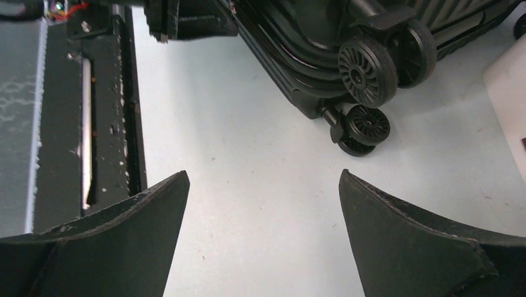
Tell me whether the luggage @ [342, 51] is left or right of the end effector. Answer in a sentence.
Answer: In the photo, the luggage @ [342, 51] is found to the right of the gripper.
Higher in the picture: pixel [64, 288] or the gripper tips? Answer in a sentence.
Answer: The gripper tips are higher in the picture.
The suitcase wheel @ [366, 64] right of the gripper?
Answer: Yes.
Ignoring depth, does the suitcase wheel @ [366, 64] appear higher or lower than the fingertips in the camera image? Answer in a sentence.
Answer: In the camera image, the suitcase wheel @ [366, 64] appears higher than the fingertips.
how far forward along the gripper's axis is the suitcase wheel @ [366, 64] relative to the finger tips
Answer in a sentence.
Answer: The forward offset of the suitcase wheel @ [366, 64] from the gripper's fingertips along the gripper's pointing direction is 59 mm.
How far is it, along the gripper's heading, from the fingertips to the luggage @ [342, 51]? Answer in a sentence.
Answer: The approach-axis offset between the TCP and the luggage @ [342, 51] is 80 mm.
